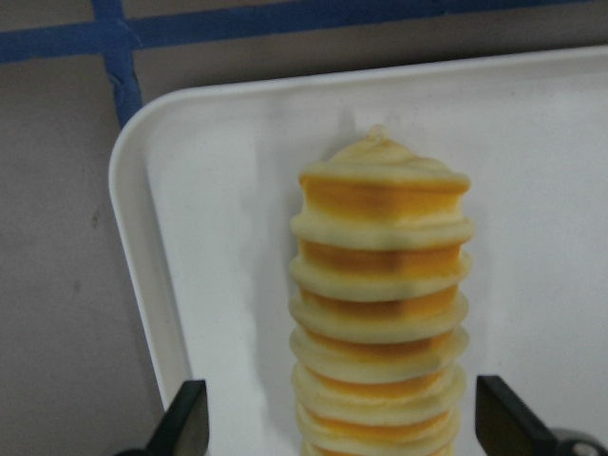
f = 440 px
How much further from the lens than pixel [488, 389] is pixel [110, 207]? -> 36 mm
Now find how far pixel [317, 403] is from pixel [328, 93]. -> 112 mm
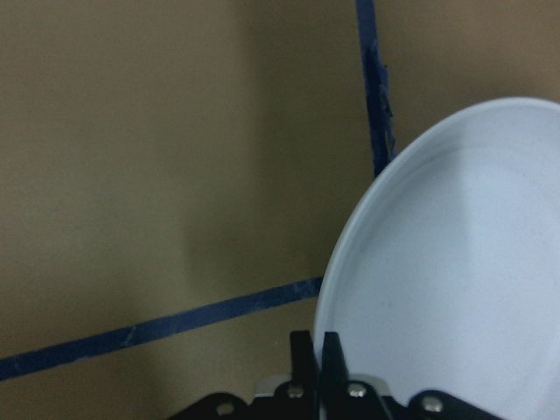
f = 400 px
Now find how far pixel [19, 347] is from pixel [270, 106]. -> 152 mm
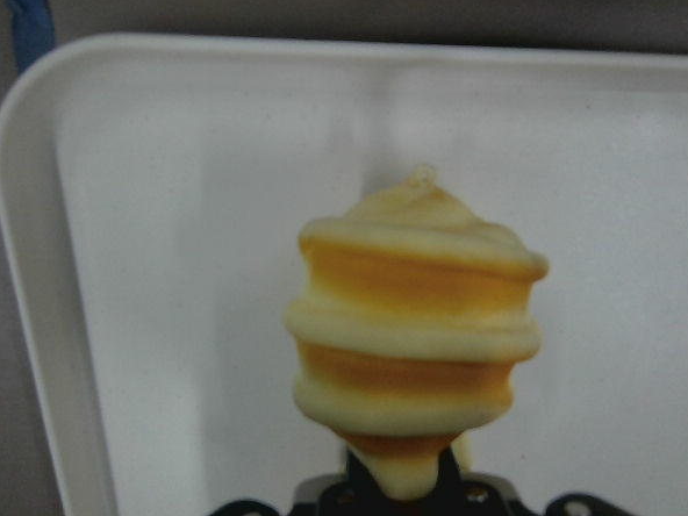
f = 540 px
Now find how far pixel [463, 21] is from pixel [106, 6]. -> 87 mm
